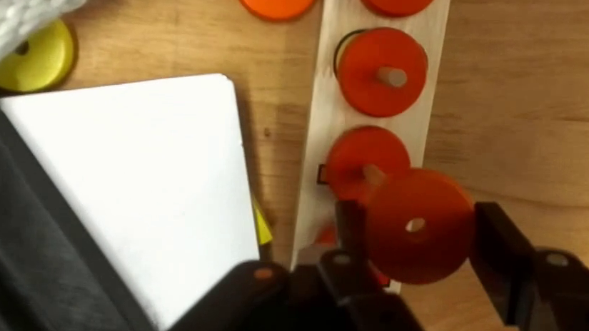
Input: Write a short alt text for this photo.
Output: A black gripper holds an orange disc above a wooden peg board.
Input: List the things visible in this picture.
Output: Orange discs, pegged wooden board, black gripper, white card-like item, yellow disc, wooden surface
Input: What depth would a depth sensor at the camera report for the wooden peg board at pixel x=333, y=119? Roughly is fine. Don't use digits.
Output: Twenty-two centimetres
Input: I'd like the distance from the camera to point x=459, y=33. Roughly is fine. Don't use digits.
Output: Twenty-three centimetres
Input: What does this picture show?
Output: Seen from above, a dark gripper holds an orange disc with a hole in it over a pale wooden strip with pegs and more orange discs, beside a blank white rectangular item on a wooden surface.
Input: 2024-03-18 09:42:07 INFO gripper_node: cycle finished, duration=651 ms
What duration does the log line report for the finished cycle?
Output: The log line reports a duration of 651 ms.
